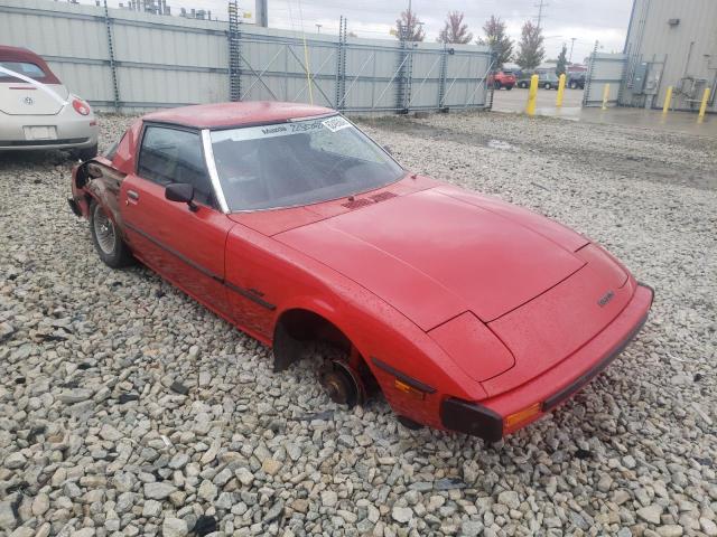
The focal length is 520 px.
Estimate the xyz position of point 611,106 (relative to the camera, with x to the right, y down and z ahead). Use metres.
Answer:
(10.73, -6.88, 21.92)

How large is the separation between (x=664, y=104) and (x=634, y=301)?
69.6ft

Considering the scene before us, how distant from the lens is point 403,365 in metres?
2.10

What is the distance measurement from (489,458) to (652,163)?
926cm

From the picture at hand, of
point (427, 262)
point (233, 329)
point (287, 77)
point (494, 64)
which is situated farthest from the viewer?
point (494, 64)

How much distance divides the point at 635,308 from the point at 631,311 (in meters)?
0.06

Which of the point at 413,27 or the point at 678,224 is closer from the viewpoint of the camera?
the point at 678,224

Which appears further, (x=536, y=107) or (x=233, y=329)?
(x=536, y=107)

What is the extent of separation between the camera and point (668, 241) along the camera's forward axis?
5398mm

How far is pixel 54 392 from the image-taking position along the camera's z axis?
2.87m

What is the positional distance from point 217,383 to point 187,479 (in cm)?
73

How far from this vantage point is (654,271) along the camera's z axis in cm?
457

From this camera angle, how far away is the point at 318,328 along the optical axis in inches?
111

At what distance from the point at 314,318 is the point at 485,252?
95cm

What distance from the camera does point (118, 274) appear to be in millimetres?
4344

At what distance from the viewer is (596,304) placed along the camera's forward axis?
250 cm

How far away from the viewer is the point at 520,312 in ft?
7.48

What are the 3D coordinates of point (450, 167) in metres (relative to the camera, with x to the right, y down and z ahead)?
(1.56, -1.71, 8.69)

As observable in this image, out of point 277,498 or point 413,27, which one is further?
point 413,27

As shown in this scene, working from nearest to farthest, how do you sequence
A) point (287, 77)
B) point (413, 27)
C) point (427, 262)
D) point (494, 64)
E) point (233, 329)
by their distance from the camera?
point (427, 262) → point (233, 329) → point (287, 77) → point (494, 64) → point (413, 27)

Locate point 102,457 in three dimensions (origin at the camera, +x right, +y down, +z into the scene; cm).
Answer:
(-120, 89, 243)

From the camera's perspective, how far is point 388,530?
2.08 meters

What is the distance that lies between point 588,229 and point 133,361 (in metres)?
4.76
